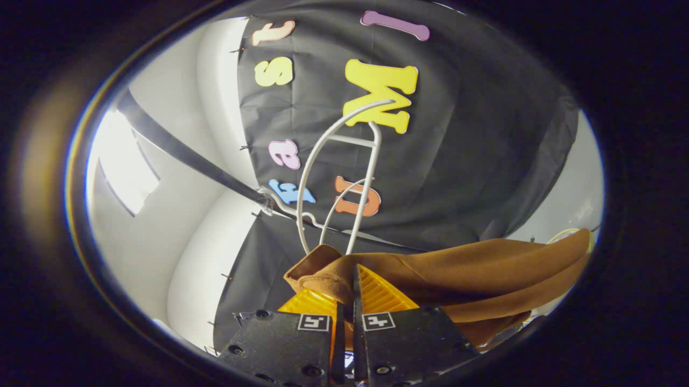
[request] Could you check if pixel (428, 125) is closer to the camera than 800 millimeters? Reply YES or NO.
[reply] YES.
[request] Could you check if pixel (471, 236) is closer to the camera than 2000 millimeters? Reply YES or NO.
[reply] YES.
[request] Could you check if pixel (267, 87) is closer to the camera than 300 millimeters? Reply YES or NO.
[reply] NO.
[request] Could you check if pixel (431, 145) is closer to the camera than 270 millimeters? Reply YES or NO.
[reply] NO.
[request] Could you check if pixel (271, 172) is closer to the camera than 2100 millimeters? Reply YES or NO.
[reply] YES.
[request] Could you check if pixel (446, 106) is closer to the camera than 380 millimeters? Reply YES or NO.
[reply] NO.
